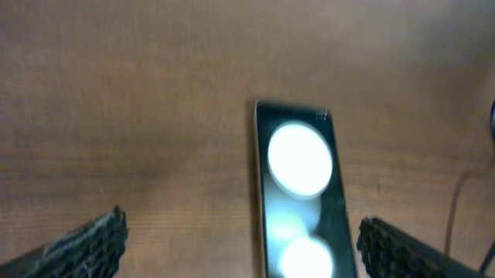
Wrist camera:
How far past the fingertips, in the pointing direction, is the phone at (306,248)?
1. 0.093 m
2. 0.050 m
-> 2.
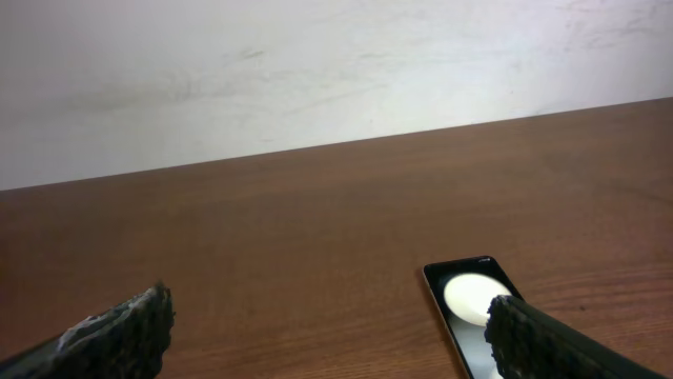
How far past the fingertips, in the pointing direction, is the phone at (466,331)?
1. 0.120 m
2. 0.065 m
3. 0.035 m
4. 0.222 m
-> 1.
